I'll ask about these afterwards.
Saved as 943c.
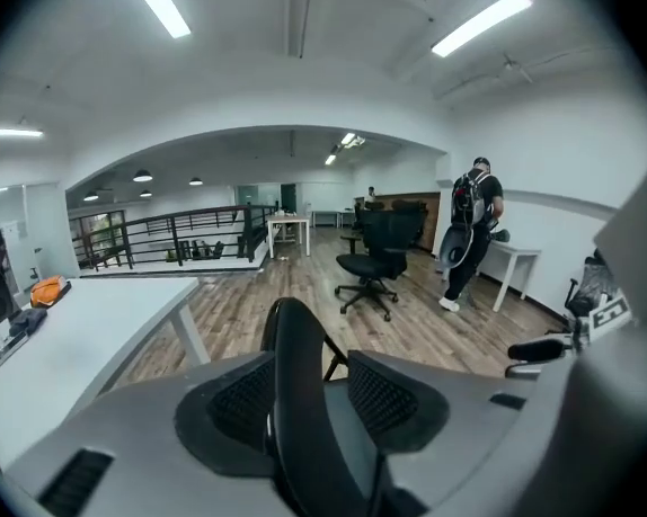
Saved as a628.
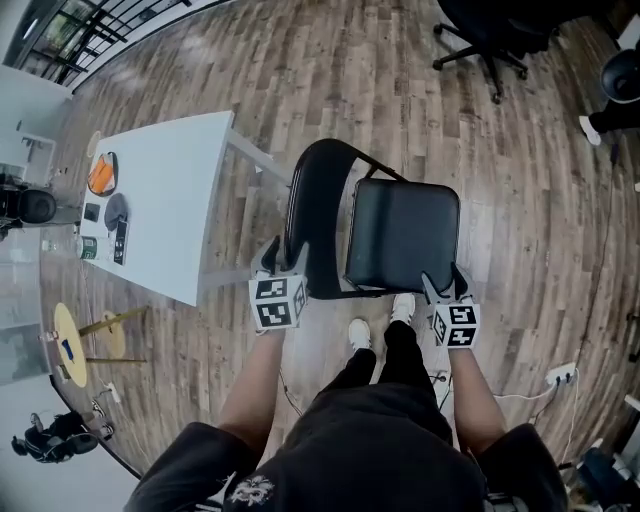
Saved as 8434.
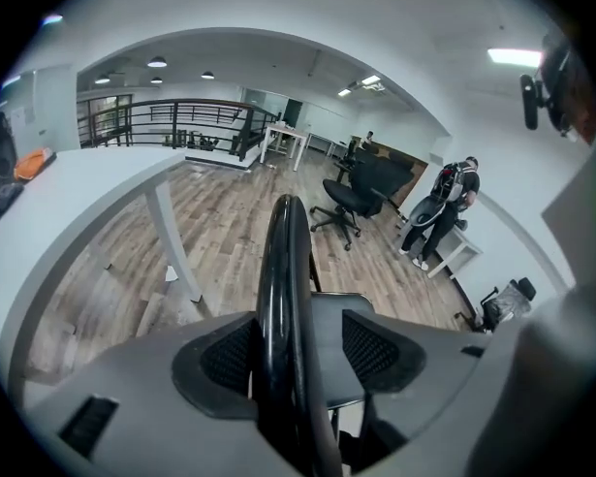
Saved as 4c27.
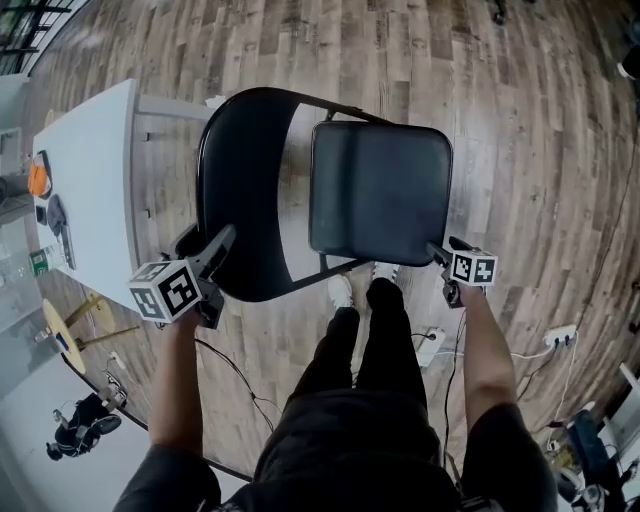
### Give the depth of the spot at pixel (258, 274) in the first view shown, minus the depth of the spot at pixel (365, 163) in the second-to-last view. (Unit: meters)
0.59 meters

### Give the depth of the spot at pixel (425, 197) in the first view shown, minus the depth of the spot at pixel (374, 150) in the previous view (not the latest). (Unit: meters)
1.37 meters

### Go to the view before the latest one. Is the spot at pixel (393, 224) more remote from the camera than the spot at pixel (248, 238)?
Yep

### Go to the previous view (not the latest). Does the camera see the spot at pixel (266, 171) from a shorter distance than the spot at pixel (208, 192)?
Nope

